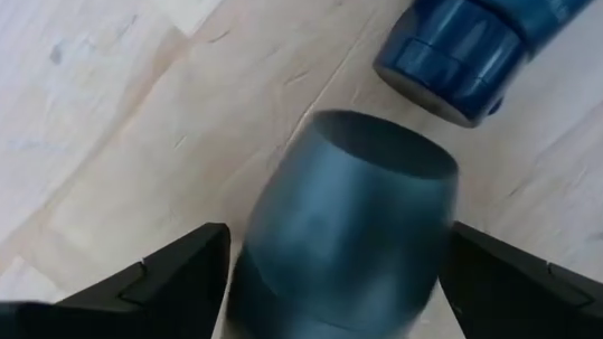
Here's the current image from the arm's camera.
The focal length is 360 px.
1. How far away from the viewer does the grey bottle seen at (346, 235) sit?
7.5cm
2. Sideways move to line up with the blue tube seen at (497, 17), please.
2.9cm right
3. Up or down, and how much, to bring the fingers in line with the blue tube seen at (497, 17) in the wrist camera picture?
5.9cm up
